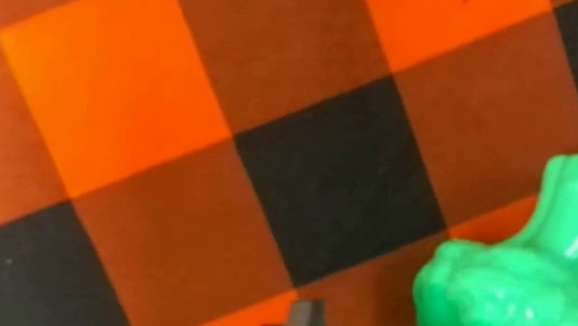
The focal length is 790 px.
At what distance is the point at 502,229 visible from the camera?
0.186 metres

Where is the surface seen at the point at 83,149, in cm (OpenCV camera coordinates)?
(-4.9, -0.3, 19.8)

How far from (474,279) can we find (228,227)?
6.6 centimetres

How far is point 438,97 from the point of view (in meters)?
0.187

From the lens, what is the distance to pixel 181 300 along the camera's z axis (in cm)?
19.9

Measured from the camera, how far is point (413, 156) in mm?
189

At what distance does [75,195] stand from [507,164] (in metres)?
0.104

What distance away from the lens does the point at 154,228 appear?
0.198 metres

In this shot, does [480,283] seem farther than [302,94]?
No

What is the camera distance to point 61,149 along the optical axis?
19.9cm

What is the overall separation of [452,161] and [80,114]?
0.090 meters

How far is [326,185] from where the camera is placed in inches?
7.62

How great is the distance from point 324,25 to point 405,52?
20mm

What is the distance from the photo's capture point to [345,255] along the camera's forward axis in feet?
0.640

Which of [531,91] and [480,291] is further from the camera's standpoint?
[531,91]

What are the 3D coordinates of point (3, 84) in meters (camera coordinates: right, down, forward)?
(-0.066, -0.018, 0.198)

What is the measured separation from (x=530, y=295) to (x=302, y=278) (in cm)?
6.3

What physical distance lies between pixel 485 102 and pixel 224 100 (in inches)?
2.45

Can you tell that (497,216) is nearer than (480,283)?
No

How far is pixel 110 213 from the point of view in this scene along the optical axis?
19.9 centimetres

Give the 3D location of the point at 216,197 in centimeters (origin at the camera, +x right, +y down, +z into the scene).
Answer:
(-1.7, 0.9, 19.6)
